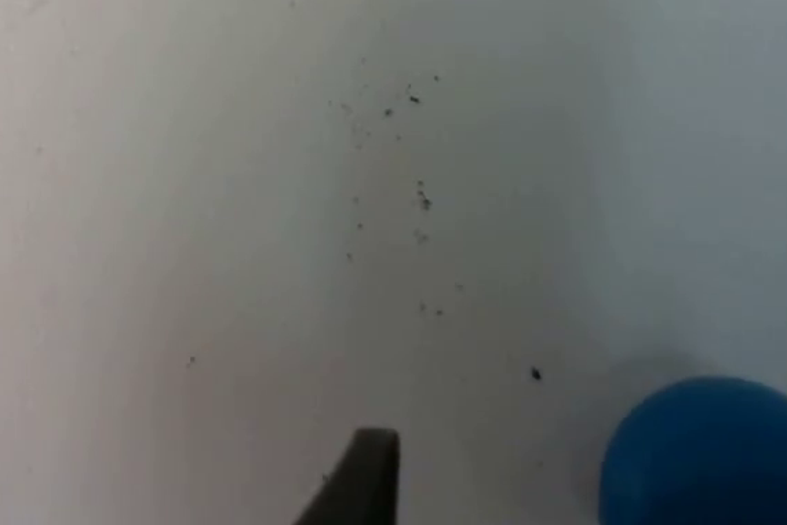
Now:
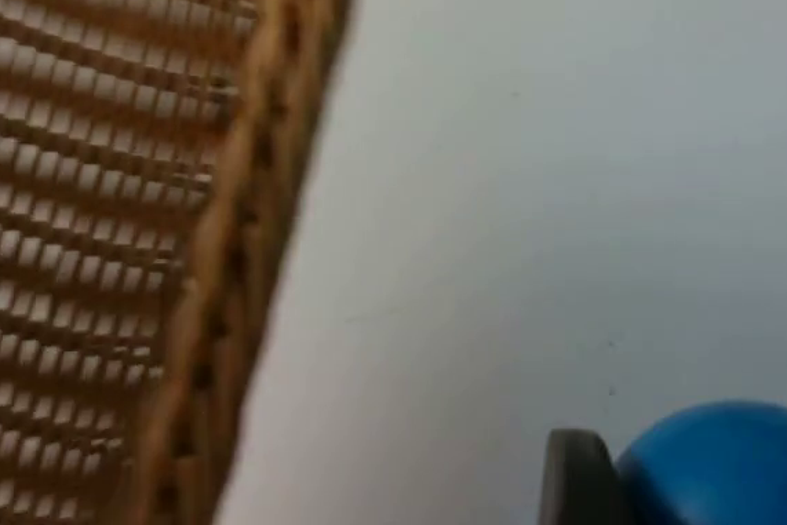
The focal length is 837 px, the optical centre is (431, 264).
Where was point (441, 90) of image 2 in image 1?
out of view
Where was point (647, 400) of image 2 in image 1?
[494, 269]
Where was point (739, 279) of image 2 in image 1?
out of view
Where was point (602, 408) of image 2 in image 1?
[409, 303]
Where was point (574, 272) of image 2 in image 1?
[311, 27]
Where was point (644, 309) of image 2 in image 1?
[466, 82]
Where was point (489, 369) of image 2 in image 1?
[170, 267]
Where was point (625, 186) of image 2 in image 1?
out of view
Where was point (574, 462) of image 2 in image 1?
on the gripper
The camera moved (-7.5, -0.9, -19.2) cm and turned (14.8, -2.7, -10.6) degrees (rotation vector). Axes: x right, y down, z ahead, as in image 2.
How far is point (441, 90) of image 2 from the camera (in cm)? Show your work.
Same point in image 1: out of view, so can't triangulate
Depth ≈ 40.6 cm
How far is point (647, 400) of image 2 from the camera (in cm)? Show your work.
Same point in image 1: (494, 269)
Lens distortion: small
With the camera's turn undone = (494, 269) rotated by (-14.8, 2.7, 10.6) degrees = (514, 506)
Disparity in x = 514 - 647 = -133 px
Pixels from centre = 514 - 431 = 83 px
Depth = (focal length · move right - pixels from centre · move ahead) / disparity = (837 · (-7.5) - 83 · (-19.2)) / (-133) = (-6277.5 - (-1593.6)) / (-133) = -4683.9 / (-133) = 35.2 cm
